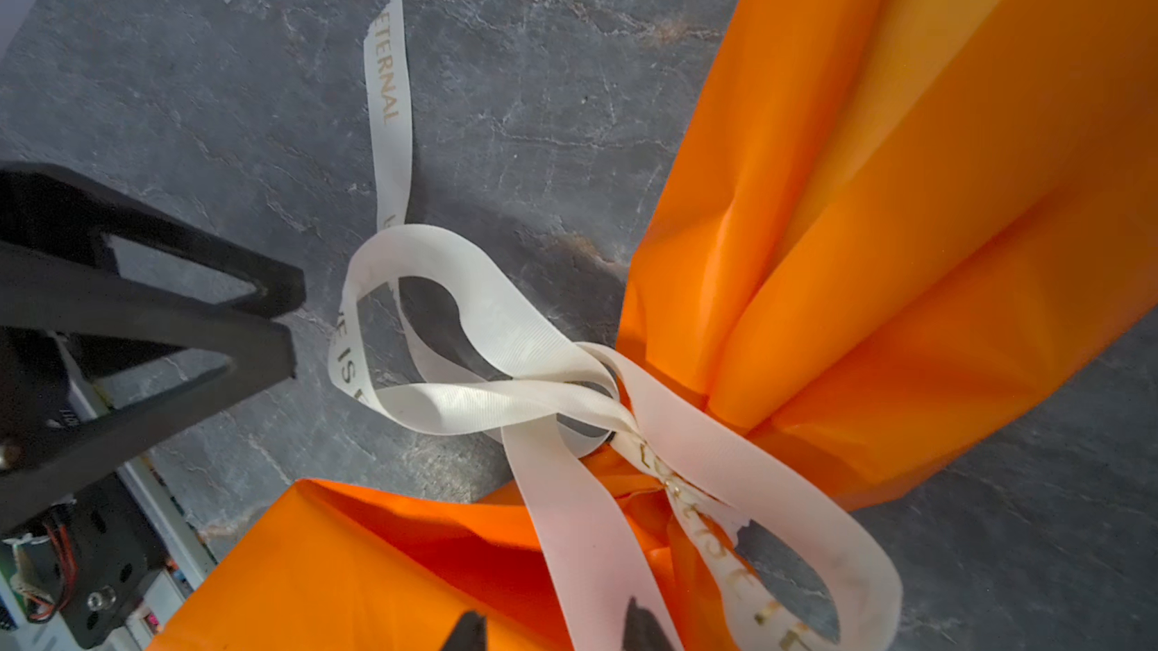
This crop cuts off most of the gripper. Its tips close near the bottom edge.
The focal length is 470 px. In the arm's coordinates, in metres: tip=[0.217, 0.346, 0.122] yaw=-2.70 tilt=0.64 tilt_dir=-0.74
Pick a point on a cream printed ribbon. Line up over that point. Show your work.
Cream printed ribbon: at (725, 485)
Spot straight below the gripper: (578, 592)
Error right in the image ≈ 0.038 m
Error up in the image ≈ 0.024 m
Image right, in the arm's axes = (cos(yaw), sin(yaw)) = (cos(-2.70), sin(-2.70)) = (-0.904, -0.427)
Image up, in the arm's axes = (-sin(yaw), cos(yaw)) = (0.427, -0.904)
Move = error right × image right + error up × image up = 0.038 × (-0.904, -0.427) + 0.024 × (0.427, -0.904) = (-0.024, -0.038) m
Target = tip + move = (0.217, 0.346) + (-0.024, -0.038) = (0.193, 0.308) m
Distance to move = √((-0.024)² + (-0.038)²) = 0.045 m
Lined up before the move (within 0.02 m)? 0.045 ≥ 0.02, so no
